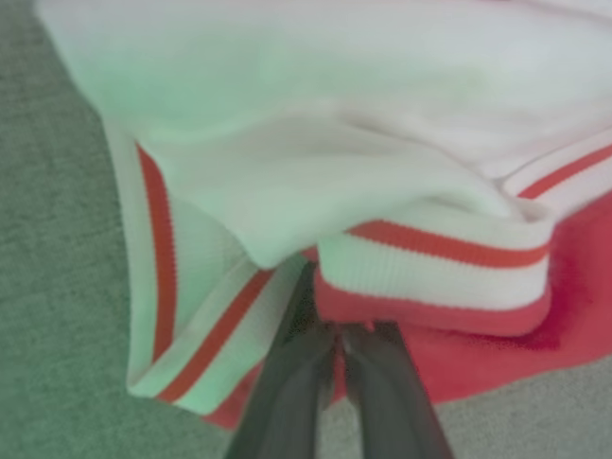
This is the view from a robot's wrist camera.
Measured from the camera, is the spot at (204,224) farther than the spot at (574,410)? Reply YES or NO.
NO

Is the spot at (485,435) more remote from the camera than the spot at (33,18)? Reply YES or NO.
YES

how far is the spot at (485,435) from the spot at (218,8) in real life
13.7 centimetres

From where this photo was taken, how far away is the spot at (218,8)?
7.1 centimetres

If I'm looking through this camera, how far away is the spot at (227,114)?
7.9 centimetres

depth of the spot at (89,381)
9.4 centimetres

